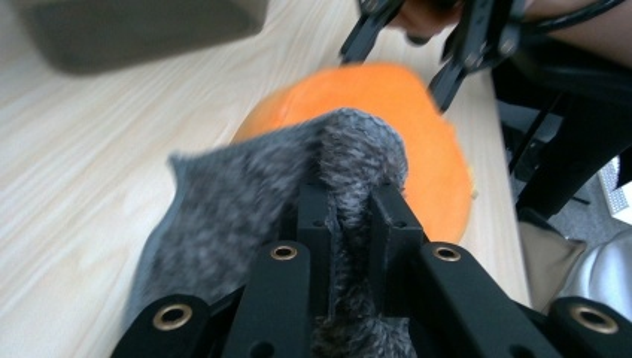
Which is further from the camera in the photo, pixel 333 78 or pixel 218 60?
pixel 218 60

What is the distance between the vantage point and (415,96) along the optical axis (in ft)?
0.50

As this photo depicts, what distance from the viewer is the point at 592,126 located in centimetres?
38.9

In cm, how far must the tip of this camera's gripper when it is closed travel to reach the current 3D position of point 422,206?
3.1

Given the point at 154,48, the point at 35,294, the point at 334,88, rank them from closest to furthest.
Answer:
the point at 334,88, the point at 35,294, the point at 154,48

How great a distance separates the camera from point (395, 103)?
0.460 feet

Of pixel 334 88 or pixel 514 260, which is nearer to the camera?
pixel 334 88

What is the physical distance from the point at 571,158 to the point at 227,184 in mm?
489

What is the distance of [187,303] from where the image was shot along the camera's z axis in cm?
6.0

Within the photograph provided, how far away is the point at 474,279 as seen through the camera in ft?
0.20

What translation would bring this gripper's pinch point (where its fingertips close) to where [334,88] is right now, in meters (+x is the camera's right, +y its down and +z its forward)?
(-0.002, -0.045, 0.020)

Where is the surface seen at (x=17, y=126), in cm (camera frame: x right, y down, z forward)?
(-19.5, -3.5, 20.9)

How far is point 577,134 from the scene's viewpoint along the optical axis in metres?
0.41

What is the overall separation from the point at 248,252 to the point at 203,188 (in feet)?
0.09

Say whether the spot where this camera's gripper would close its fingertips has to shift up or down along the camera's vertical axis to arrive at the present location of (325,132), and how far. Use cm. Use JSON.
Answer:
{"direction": "up", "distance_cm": 2.2}

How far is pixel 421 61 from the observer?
359 mm

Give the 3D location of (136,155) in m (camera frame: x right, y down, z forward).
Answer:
(-0.119, -0.015, 0.213)

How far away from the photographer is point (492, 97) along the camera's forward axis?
34.3cm

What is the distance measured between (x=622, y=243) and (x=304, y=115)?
38.2 cm

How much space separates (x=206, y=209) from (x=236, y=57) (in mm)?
231

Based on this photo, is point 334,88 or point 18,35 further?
point 18,35

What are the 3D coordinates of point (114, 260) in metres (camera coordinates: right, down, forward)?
(-0.107, 0.043, 0.170)

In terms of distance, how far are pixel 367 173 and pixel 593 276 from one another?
1.099 ft

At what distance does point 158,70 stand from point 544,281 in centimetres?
41.0

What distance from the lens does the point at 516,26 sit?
0.582 ft

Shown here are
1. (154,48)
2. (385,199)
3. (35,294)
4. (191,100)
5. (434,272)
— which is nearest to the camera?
(434,272)

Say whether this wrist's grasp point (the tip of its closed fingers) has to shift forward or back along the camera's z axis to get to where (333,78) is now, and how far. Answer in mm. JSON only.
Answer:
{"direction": "forward", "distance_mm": 26}
